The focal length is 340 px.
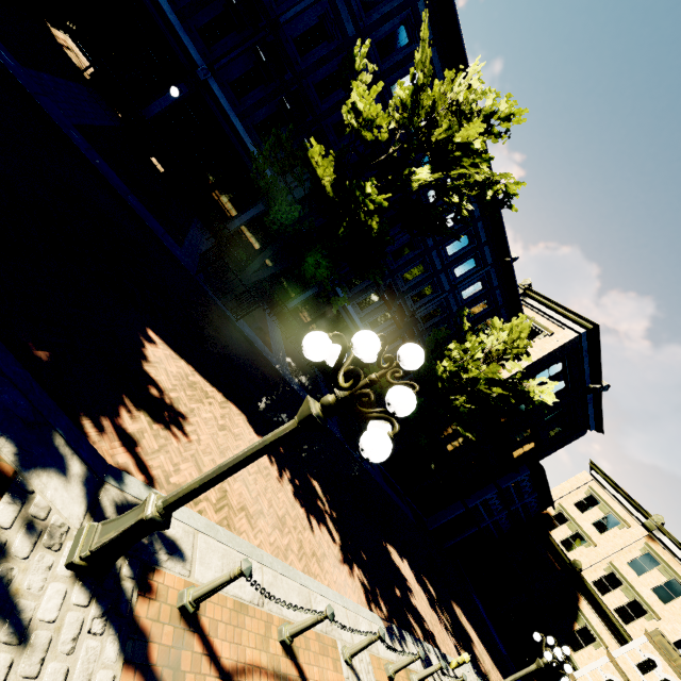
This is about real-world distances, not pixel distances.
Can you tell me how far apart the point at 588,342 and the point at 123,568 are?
2394 cm

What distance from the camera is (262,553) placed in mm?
5652

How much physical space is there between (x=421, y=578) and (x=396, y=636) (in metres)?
7.73

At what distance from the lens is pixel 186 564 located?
165 inches

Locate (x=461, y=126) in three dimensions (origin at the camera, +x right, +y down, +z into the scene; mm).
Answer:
(3733, -6626, 10523)

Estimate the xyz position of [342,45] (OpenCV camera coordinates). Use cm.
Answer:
(6, -1180, 1361)

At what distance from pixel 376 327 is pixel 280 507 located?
1493cm

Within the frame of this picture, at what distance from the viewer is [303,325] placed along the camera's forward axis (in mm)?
19750

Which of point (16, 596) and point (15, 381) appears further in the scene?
point (15, 381)

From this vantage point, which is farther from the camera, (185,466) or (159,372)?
(159,372)

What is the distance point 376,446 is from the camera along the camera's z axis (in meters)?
2.47

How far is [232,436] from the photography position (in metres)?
7.26

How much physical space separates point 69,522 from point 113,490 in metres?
0.61

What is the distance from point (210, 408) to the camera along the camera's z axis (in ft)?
23.3

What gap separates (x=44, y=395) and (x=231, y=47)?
48.4 ft

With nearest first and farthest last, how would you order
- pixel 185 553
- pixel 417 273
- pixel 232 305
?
pixel 185 553 < pixel 232 305 < pixel 417 273

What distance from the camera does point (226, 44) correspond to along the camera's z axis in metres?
12.9

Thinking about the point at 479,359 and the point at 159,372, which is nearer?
the point at 159,372

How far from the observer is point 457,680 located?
9.19 meters

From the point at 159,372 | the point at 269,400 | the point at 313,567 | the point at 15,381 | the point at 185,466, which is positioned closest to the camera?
the point at 15,381

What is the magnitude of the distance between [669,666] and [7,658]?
34.6m

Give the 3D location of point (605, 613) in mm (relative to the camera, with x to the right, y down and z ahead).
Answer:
(18822, 19350, 24141)

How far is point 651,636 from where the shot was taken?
2206 cm
